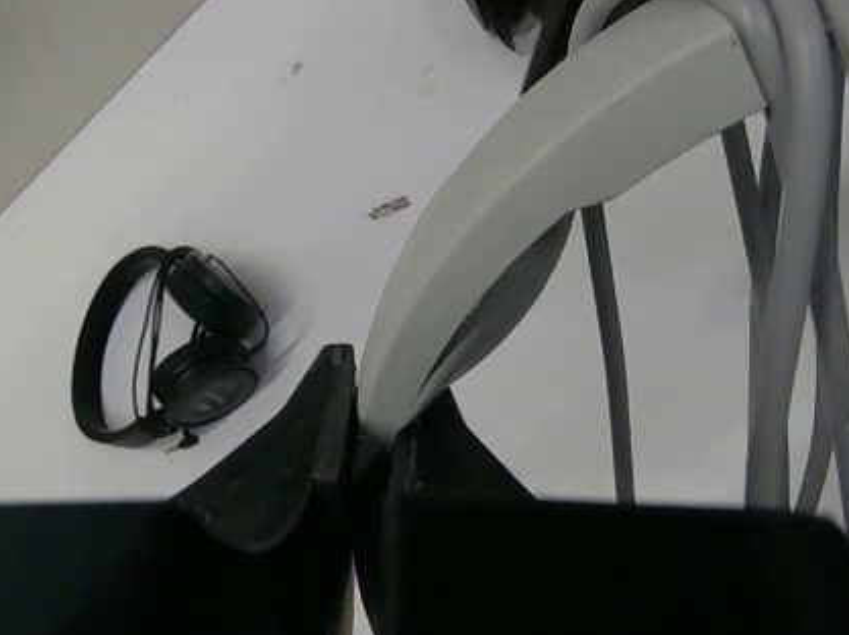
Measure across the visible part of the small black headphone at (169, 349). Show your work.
True span ≈ 13.7 cm
Edge pixels: (147, 443), (194, 249)
Span in pixels = sqrt((194 - 147)^2 + (443 - 249)^2) = 200 px
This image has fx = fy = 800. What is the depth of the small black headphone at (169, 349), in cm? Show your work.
Distance from the camera = focal length * true span / span in pixels = 800 * 13.7 / 200 = 54.8 cm
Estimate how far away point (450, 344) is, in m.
0.099
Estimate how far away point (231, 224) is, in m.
0.629
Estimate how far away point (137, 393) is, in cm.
60.2
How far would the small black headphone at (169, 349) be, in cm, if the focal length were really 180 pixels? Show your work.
Distance from the camera = focal length * true span / span in pixels = 180 * 13.7 / 200 = 12.3 cm
